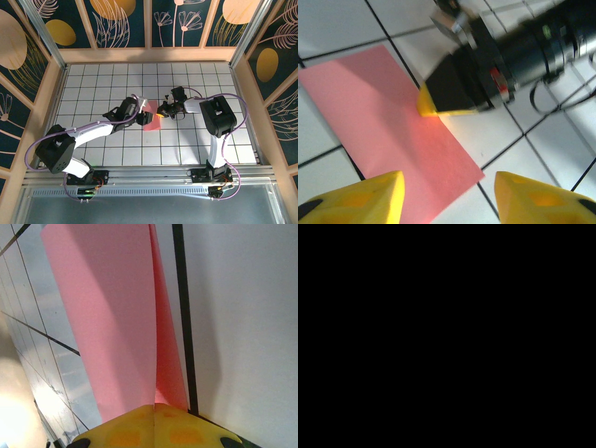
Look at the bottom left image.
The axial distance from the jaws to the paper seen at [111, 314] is 3.0 cm.
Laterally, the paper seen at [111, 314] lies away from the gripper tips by 2.1 cm to the left.
